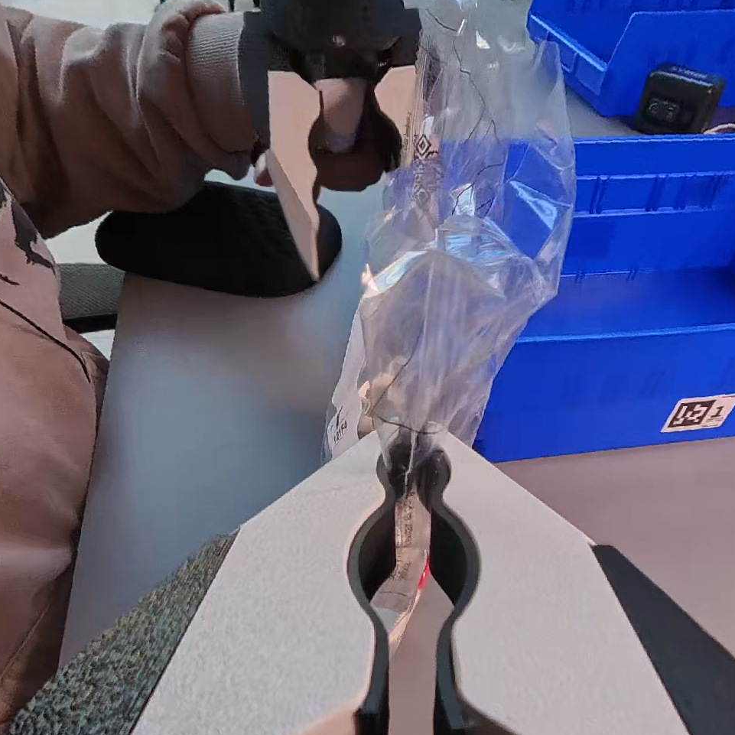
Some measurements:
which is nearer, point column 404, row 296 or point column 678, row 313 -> Point column 404, row 296
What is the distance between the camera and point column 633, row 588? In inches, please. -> ~3.1 in
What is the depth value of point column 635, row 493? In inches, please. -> ~13.5 in
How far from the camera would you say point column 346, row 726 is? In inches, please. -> ~2.5 in
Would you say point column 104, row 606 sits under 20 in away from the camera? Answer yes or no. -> Yes
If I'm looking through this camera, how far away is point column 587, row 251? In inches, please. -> ~19.7 in
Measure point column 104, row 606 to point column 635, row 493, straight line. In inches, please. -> ~11.6 in
